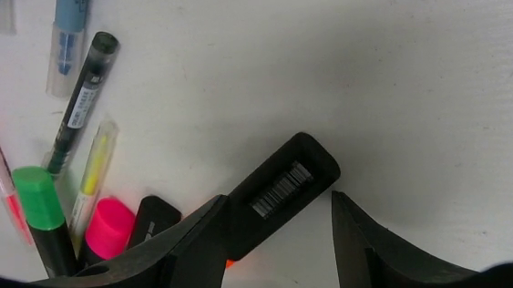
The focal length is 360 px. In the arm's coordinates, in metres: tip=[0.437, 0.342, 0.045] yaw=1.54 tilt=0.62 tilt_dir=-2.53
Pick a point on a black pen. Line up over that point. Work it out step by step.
Black pen: at (102, 53)
Going straight down, the gripper lands at: (281, 199)
Offset right in the image ≈ -0.086 m
Offset up in the image ≈ 0.056 m
Image right, in the arm's axes = (cos(yaw), sin(yaw)) = (cos(1.54), sin(1.54)) = (0.031, 1.000)
Image up, in the arm's axes = (-sin(yaw), cos(yaw)) = (-1.000, 0.031)
Move = offset right · image right + offset up · image up = -0.086 · (0.031, 1.000) + 0.056 · (-1.000, 0.031) = (-0.059, -0.084) m
Goal = tip + move = (0.437, 0.342) + (-0.059, -0.084) = (0.378, 0.258) m
Length of the move = √((-0.059)² + (-0.084)²) = 0.103 m
Lined up before moving (within 0.02 m)? 0.103 ≥ 0.02, so no
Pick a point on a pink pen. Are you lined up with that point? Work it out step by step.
Pink pen: at (9, 194)
Going straight down, the gripper lands at: (281, 199)
Offset right in the image ≈ -0.217 m
Offset up in the image ≈ -0.045 m
Image right, in the arm's axes = (cos(yaw), sin(yaw)) = (cos(1.54), sin(1.54)) = (0.031, 1.000)
Image up, in the arm's axes = (-sin(yaw), cos(yaw)) = (-1.000, 0.031)
Move = offset right · image right + offset up · image up = -0.217 · (0.031, 1.000) + (-0.045) · (-1.000, 0.031) = (0.038, -0.218) m
Goal = tip + move = (0.437, 0.342) + (0.038, -0.218) = (0.475, 0.124) m
Length of the move = √(0.038² + (-0.218)²) = 0.221 m
Lined up (within 0.02 m)? 0.221 ≥ 0.02, so no
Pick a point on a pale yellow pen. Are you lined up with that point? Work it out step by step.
Pale yellow pen: at (104, 141)
Going straight down, the gripper lands at: (281, 199)
Offset right in the image ≈ -0.104 m
Offset up in the image ≈ 0.011 m
Image right, in the arm's axes = (cos(yaw), sin(yaw)) = (cos(1.54), sin(1.54)) = (0.031, 1.000)
Image up, in the arm's axes = (-sin(yaw), cos(yaw)) = (-1.000, 0.031)
Move = offset right · image right + offset up · image up = -0.104 · (0.031, 1.000) + 0.011 · (-1.000, 0.031) = (-0.014, -0.104) m
Goal = tip + move = (0.437, 0.342) + (-0.014, -0.104) = (0.423, 0.238) m
Length of the move = √((-0.014)² + (-0.104)²) = 0.105 m
Lined up (within 0.02 m)? 0.105 ≥ 0.02, so no
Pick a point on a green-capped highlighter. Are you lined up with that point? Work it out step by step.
Green-capped highlighter: at (33, 182)
Going straight down, the gripper lands at: (281, 199)
Offset right in the image ≈ -0.146 m
Offset up in the image ≈ -0.013 m, after correcting for the viewing angle (in raw pixels, the point is above the landing spot)
Image right, in the arm's axes = (cos(yaw), sin(yaw)) = (cos(1.54), sin(1.54)) = (0.031, 1.000)
Image up, in the arm's axes = (-sin(yaw), cos(yaw)) = (-1.000, 0.031)
Move = offset right · image right + offset up · image up = -0.146 · (0.031, 1.000) + (-0.013) · (-1.000, 0.031) = (0.008, -0.146) m
Goal = tip + move = (0.437, 0.342) + (0.008, -0.146) = (0.445, 0.196) m
Length of the move = √(0.008² + (-0.146)²) = 0.146 m
Lined up (within 0.02 m)? 0.146 ≥ 0.02, so no
